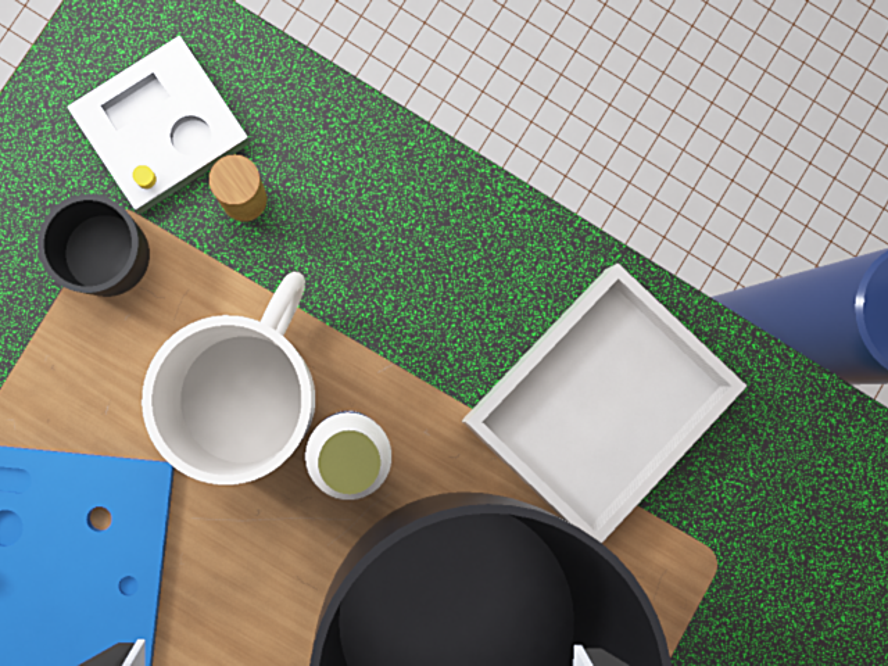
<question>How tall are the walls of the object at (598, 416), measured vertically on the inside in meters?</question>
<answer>0.018 m.</answer>
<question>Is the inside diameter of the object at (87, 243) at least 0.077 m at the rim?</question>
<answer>No.</answer>
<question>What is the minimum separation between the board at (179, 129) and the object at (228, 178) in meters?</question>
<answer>0.014 m.</answer>
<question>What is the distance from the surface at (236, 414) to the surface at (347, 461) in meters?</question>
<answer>0.150 m.</answer>
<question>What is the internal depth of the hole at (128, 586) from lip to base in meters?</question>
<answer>0.004 m.</answer>
